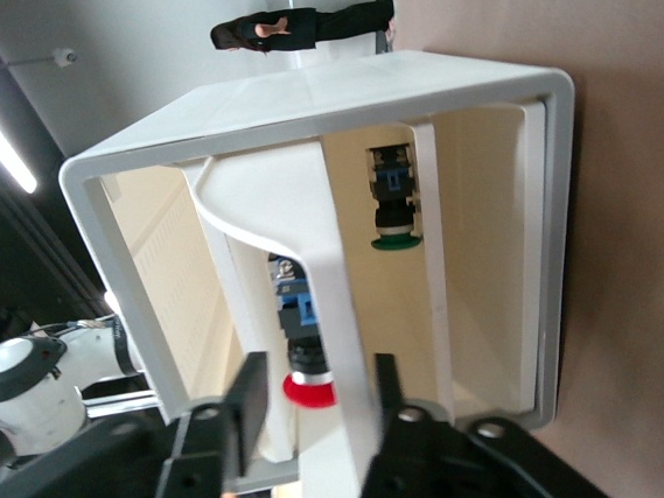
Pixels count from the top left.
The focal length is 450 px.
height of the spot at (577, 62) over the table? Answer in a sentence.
It's 0.0 cm up.

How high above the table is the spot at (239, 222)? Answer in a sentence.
It's 19.5 cm up.

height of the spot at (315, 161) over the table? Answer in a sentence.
Its height is 15.7 cm.

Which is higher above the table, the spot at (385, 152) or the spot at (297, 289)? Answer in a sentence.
The spot at (297, 289) is higher.

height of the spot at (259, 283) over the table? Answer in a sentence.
It's 20.5 cm up.

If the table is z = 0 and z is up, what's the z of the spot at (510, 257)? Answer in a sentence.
It's 2.1 cm up.

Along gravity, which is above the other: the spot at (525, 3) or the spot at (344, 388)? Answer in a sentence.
The spot at (344, 388) is higher.

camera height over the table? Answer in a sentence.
It's 16.2 cm up.

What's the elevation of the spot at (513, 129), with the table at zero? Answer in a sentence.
It's 2.6 cm up.

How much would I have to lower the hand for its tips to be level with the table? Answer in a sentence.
The drop is 17.1 cm.

